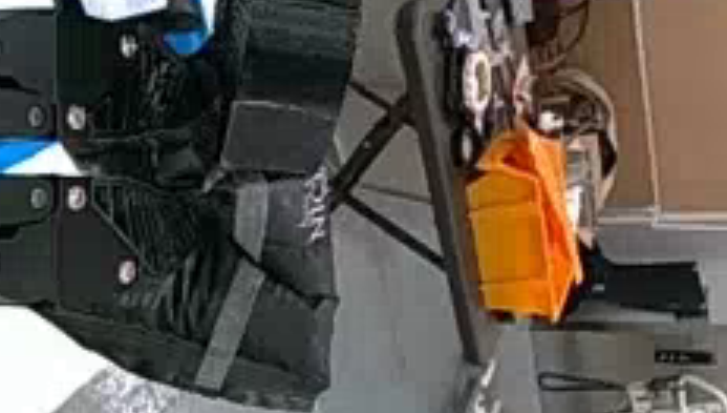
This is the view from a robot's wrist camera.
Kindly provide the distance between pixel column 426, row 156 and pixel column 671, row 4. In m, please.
2.35

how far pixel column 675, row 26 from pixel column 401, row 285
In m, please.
1.74

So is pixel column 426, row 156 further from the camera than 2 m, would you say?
No.

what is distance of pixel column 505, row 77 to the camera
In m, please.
1.51

